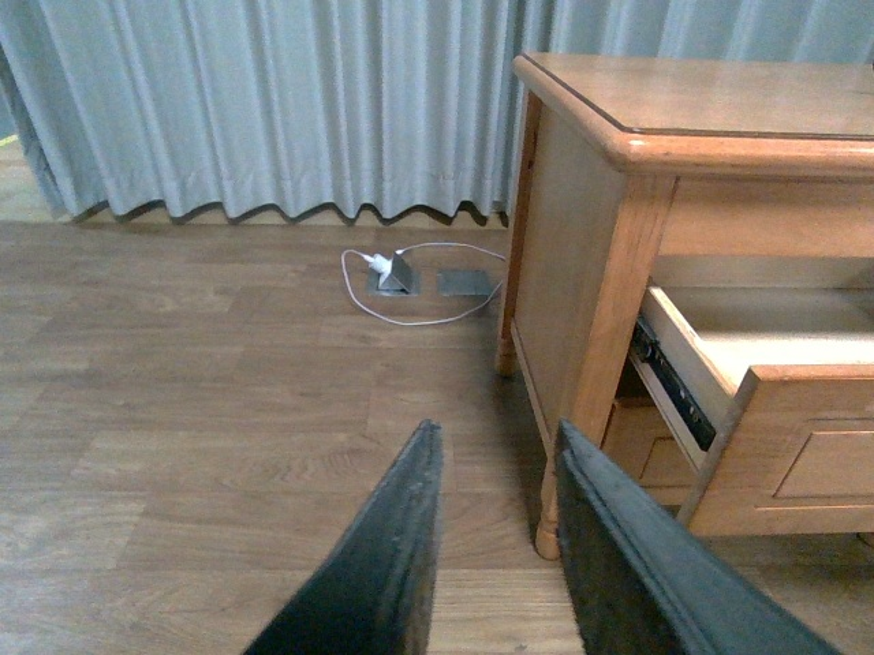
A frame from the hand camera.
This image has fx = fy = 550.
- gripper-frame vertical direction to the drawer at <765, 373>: Down.
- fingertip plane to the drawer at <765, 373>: 6.6 in.
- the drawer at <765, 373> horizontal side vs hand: Right.
